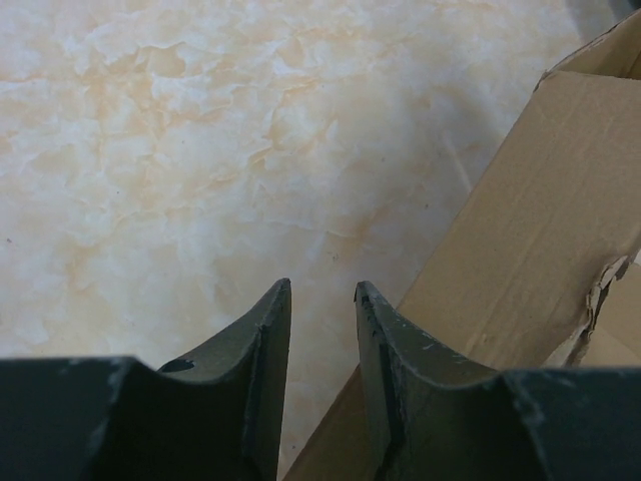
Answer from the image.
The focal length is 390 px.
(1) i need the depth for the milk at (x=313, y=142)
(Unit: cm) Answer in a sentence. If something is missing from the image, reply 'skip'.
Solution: skip
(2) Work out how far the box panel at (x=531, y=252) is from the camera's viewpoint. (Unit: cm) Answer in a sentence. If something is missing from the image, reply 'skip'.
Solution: The box panel at (x=531, y=252) sits about 14.6 cm away.
